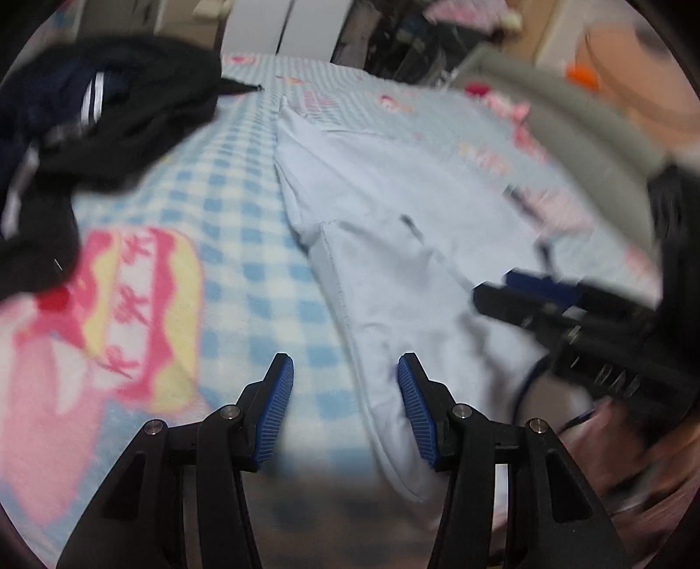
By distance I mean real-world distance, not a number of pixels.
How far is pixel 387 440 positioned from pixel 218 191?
192mm

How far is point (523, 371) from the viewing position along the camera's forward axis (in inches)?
6.00

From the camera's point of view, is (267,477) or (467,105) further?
(467,105)

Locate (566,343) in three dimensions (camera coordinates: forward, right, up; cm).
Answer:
(7.7, 8.7, -2.0)

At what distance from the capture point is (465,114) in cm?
74.1

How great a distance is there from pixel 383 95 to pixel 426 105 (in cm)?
16.9

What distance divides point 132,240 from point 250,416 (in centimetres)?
12.3

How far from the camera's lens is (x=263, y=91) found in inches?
17.98

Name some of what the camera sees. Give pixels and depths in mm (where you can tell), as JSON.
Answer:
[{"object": "grey headboard", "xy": [582, 131]}, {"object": "blue checked blanket", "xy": [245, 245], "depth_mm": 158}]

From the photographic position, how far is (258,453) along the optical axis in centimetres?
6.4

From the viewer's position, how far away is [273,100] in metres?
0.423

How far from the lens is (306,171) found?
224 mm

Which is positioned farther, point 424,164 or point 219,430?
point 424,164

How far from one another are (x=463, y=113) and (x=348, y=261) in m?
0.958

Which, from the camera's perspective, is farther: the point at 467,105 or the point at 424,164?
the point at 467,105

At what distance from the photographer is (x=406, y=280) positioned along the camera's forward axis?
161 millimetres

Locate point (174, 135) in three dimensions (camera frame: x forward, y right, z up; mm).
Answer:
(225, -191, 175)

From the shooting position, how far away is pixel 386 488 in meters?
0.092
